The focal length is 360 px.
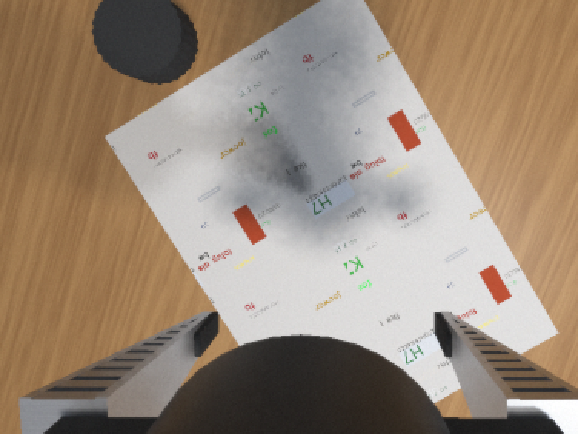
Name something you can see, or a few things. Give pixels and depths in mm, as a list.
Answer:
- cap (145, 34): 243 mm

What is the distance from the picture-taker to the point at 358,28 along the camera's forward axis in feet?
0.77

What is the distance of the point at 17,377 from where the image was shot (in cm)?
33.8

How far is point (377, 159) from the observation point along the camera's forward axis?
250 mm

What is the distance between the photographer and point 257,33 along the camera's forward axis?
0.25m

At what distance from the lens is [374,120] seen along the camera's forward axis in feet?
0.80
